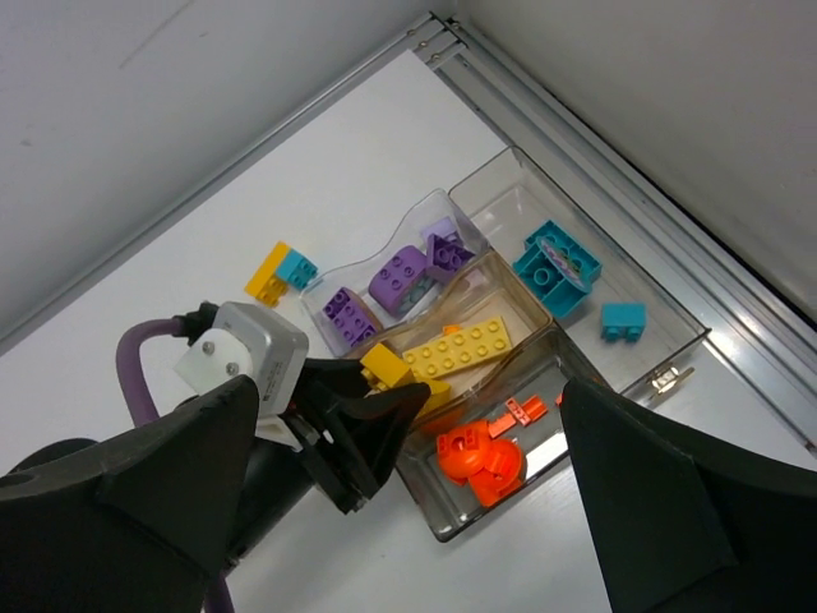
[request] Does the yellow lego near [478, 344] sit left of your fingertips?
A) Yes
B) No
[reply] B
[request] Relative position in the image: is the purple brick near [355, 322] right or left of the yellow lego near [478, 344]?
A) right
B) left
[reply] B
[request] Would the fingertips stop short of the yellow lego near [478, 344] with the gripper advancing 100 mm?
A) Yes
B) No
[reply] A
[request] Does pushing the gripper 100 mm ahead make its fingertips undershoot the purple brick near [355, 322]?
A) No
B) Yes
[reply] B
